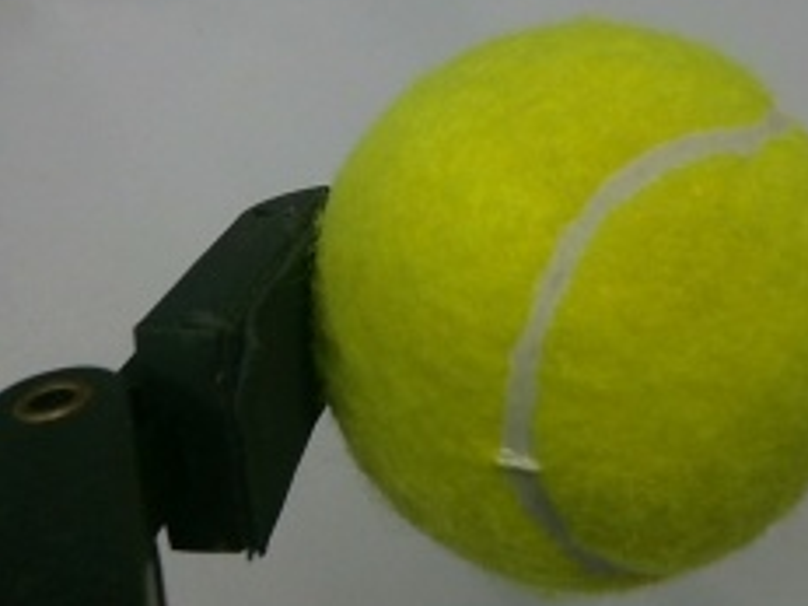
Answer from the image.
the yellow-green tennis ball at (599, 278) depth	2.7 in.
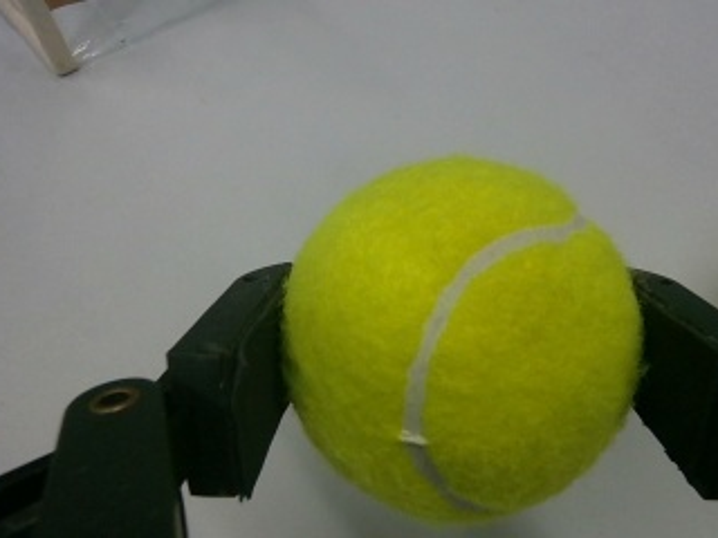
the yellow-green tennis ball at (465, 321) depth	2.7 in.
